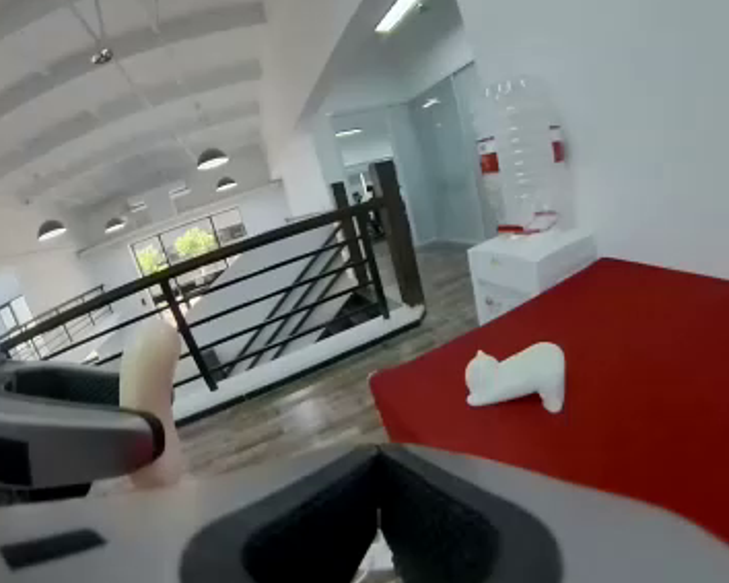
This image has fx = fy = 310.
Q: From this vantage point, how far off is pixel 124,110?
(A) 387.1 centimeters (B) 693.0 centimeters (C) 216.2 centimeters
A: (A) 387.1 centimeters
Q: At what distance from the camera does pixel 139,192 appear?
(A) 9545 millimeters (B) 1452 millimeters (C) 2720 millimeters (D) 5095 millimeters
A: (D) 5095 millimeters
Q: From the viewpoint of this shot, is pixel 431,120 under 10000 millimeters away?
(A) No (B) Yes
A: (B) Yes
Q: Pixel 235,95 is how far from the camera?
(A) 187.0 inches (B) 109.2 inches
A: (A) 187.0 inches
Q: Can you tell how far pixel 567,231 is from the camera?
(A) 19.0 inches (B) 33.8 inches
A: (B) 33.8 inches
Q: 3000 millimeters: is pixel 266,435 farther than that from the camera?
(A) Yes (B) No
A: (B) No
